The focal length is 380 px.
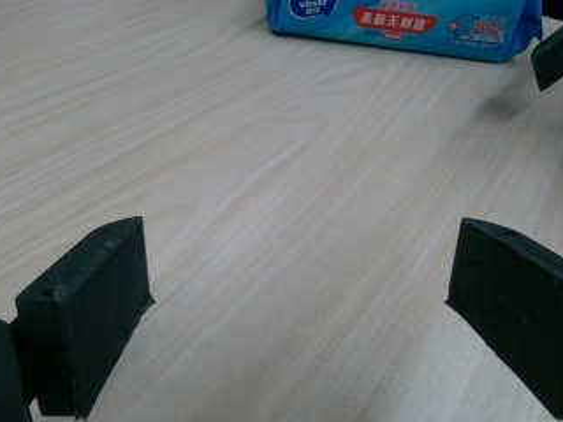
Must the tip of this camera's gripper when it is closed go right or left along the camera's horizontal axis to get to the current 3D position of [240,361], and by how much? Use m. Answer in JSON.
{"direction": "left", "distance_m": 0.019}

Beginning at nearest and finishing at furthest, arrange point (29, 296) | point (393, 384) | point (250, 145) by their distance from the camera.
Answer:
point (29, 296) < point (393, 384) < point (250, 145)

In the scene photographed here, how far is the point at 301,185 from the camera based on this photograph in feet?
0.635

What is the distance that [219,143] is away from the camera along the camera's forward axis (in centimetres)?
21.1

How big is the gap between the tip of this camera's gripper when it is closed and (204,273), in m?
0.056

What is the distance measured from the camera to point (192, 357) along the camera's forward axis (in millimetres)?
130

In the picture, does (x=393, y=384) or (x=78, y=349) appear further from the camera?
(x=393, y=384)

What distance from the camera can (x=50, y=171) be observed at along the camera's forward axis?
18.6 cm

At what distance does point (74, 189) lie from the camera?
17.9 centimetres

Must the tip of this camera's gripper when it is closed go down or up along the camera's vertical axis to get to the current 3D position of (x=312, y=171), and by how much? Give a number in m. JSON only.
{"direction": "up", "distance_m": 0.028}

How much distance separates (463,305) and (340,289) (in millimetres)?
62

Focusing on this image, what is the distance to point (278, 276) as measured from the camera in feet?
0.511

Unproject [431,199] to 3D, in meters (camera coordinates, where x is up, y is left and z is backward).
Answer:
(0.006, -0.075, -0.194)

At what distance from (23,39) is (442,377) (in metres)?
0.345

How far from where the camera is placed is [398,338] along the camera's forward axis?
0.465ft

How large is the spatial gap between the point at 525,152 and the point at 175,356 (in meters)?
0.220

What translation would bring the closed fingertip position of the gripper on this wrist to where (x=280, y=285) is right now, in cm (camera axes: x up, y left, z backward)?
(-2.2, 0.5, -3.9)

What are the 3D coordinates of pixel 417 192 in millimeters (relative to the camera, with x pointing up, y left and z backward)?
(9, -69, -197)

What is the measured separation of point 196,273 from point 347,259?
0.064 m

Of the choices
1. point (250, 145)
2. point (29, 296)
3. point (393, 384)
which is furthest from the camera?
point (250, 145)

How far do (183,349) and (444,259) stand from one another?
115 millimetres

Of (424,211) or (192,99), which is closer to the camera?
(424,211)

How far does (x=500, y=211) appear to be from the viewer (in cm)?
19.2

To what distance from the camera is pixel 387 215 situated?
184mm

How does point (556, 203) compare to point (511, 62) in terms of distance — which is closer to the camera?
point (556, 203)

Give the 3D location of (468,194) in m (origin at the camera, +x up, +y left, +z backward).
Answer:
(0.009, -0.095, -0.199)

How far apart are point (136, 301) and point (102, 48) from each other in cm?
25.6
